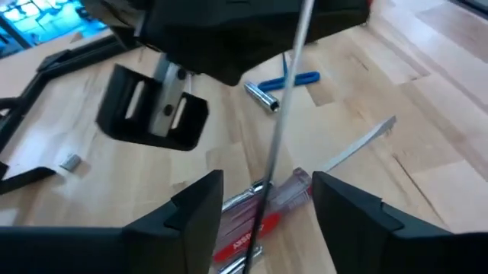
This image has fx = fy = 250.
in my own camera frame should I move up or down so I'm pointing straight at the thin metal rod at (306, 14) up
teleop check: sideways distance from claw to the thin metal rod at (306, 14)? 0.011 metres to the right
